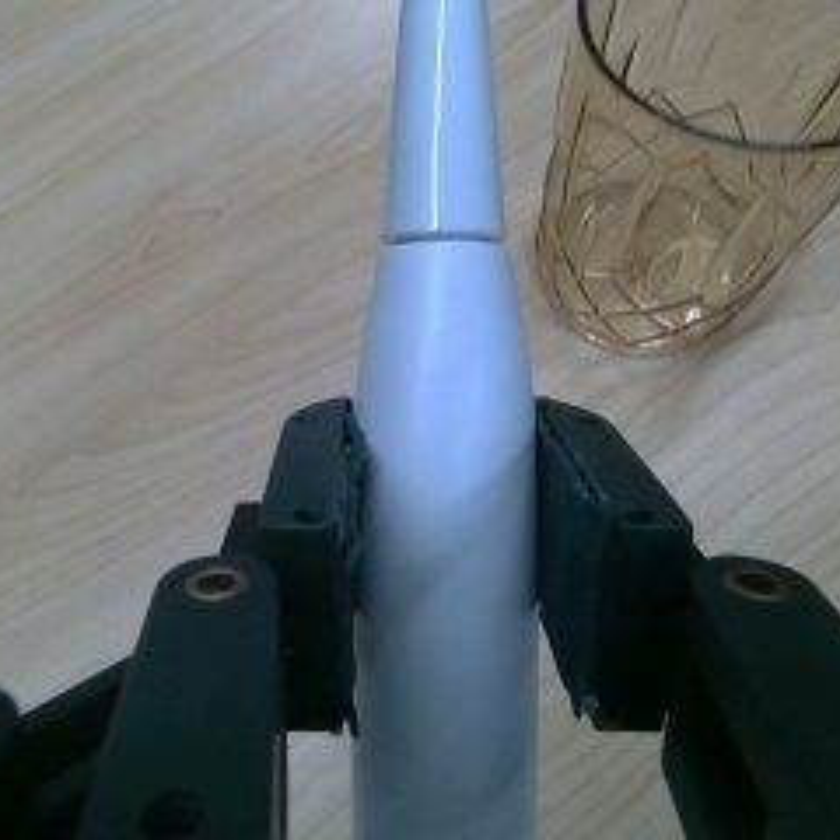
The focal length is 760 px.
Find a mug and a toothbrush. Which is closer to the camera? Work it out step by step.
Mug: pixel (715, 166), depth ≈ 15.2 cm
Toothbrush: pixel (446, 491), depth ≈ 9.1 cm
Depths: 9.1 < 15.2
Closer to the camera: toothbrush
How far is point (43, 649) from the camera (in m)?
0.224
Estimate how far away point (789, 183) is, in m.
0.156
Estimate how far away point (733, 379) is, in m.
0.238
